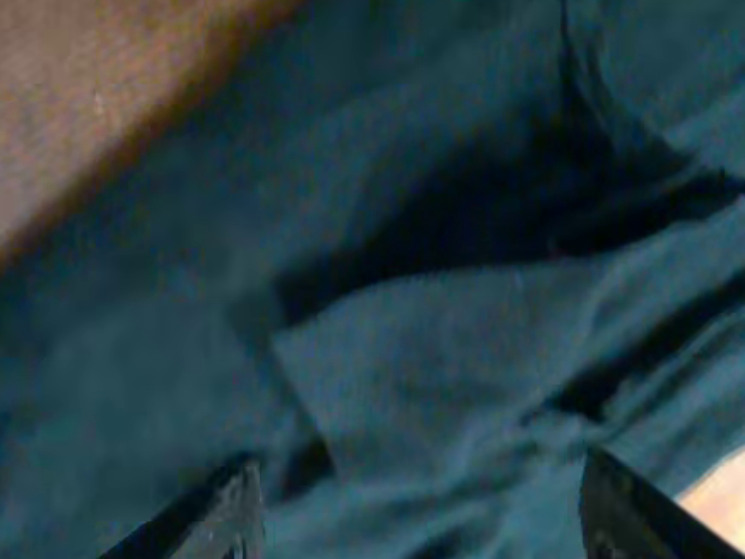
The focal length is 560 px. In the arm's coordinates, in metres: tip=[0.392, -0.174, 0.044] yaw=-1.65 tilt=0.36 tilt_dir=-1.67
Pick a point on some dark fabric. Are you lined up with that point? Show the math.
Dark fabric: at (236, 318)
Where the gripper would land: (352, 336)
Gap right in the picture ~ -0.026 m
Gap up in the picture ~ 0.008 m
Picture right, in the arm's axes = (cos(yaw), sin(yaw)) = (cos(-1.65), sin(-1.65)) = (-0.079, -0.997)
Picture up, in the arm's axes = (-sin(yaw), cos(yaw)) = (0.997, -0.079)
Move = gap right * picture right + gap up * picture up = -0.026 * (-0.079, -0.997) + 0.008 * (0.997, -0.079) = (0.010, 0.025) m
Goal = tip + move = (0.392, -0.174) + (0.010, 0.025) = (0.402, -0.149) m
Distance to move = sqrt(0.010**2 + 0.025**2) = 0.027 m
Lined up (within 0.02 m)? 0.027 >= 0.02, so no
